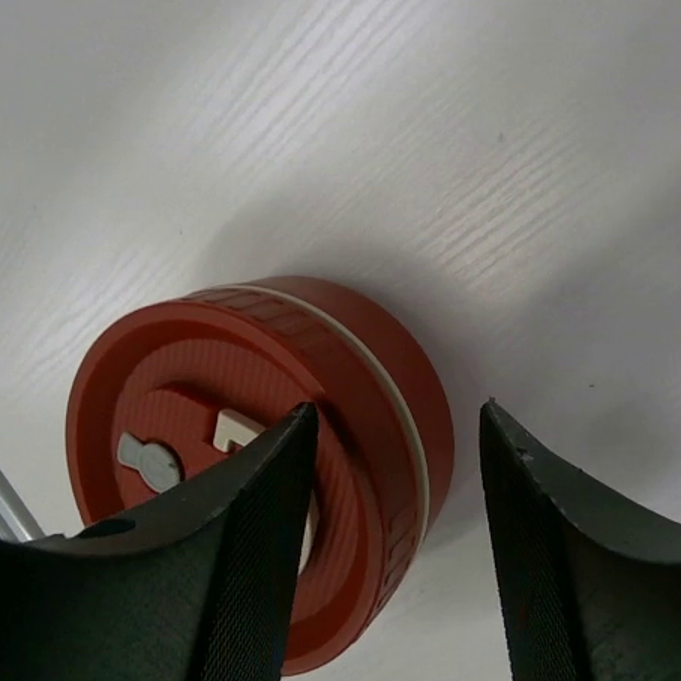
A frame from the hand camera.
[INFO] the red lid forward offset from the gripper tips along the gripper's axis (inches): 0.7
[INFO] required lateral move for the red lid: left
